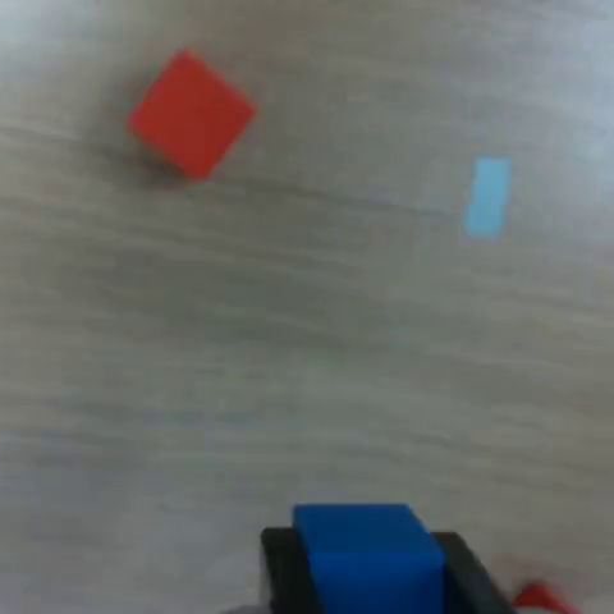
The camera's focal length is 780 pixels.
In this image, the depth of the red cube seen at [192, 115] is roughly 20.5 centimetres.
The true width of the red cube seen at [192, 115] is 2.5 centimetres.
